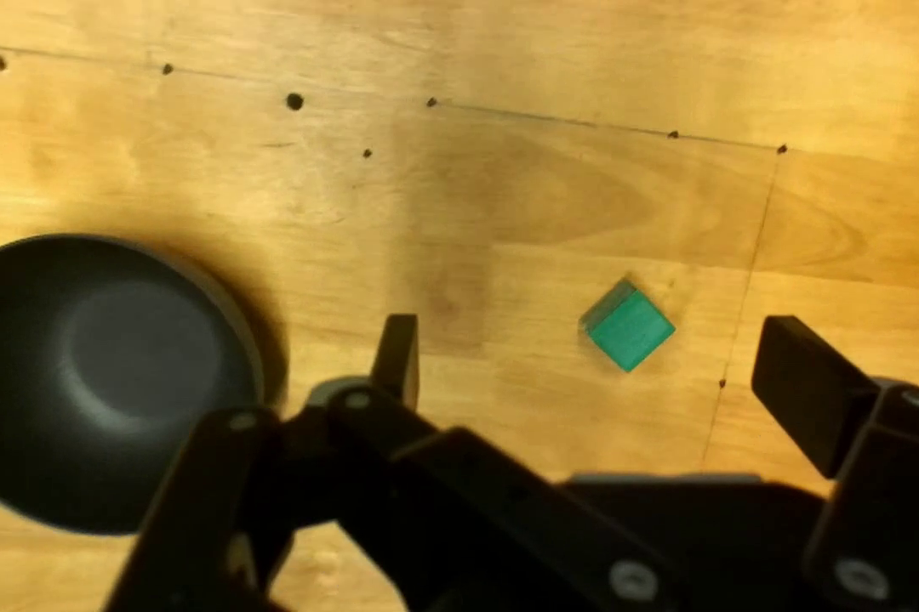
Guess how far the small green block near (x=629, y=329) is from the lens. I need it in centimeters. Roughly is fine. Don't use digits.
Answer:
Thirty-five centimetres
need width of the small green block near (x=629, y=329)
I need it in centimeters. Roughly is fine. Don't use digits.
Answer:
Four centimetres
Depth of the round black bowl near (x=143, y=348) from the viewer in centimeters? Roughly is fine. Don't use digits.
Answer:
Thirty-eight centimetres
